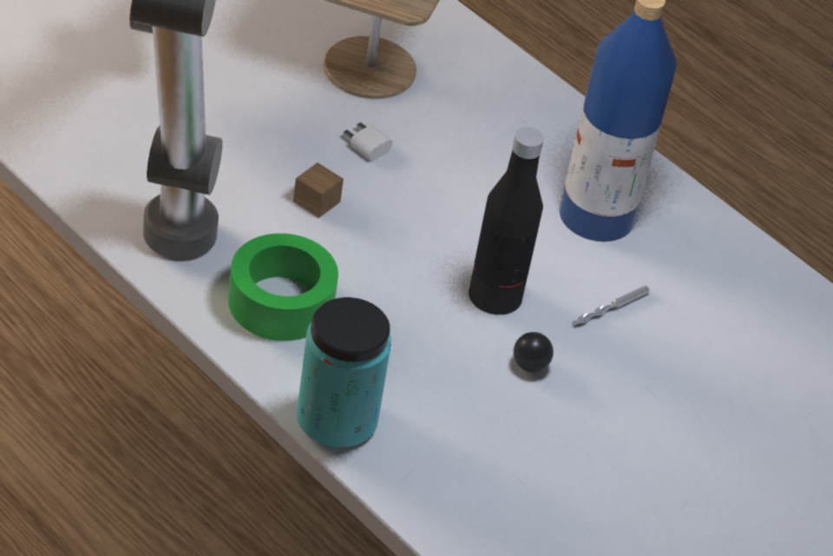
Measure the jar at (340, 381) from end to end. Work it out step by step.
Real span ≈ 15.6 cm
Edge pixels: (330, 446), (355, 298)
Span in the image = √((355 − 330)² + (446 − 298)²) = 150 px
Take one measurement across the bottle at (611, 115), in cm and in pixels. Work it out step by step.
Real span ≈ 8.7 cm
Edge pixels: (582, 109), (660, 127)
Span in the image = √((660 − 582)² + (127 − 109)²) = 80 px
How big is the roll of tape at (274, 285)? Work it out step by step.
Real span ≈ 11.1 cm
Edge pixels: (230, 280), (335, 293)
Span in the image = √((335 − 230)² + (293 − 280)²) = 106 px
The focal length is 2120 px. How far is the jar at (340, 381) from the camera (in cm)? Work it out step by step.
Depth = focal length × real span ÷ span in the image = 2120 × 15.6 ÷ 150 = 220.5 cm
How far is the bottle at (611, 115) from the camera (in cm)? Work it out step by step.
Depth = focal length × real span ÷ span in the image = 2120 × 8.7 ÷ 80 = 230.6 cm
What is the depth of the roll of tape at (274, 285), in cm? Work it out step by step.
Depth = focal length × real span ÷ span in the image = 2120 × 11.1 ÷ 106 = 222.0 cm
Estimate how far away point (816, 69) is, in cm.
390.6
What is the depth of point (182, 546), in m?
2.95
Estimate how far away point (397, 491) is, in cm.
210.8
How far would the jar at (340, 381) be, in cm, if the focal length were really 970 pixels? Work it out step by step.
Depth = focal length × real span ÷ span in the image = 970 × 15.6 ÷ 150 = 100.9 cm
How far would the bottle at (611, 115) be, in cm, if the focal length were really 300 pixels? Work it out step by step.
Depth = focal length × real span ÷ span in the image = 300 × 8.7 ÷ 80 = 32.6 cm
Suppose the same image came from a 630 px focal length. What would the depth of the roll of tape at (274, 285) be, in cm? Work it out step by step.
Depth = focal length × real span ÷ span in the image = 630 × 11.1 ÷ 106 = 66.0 cm
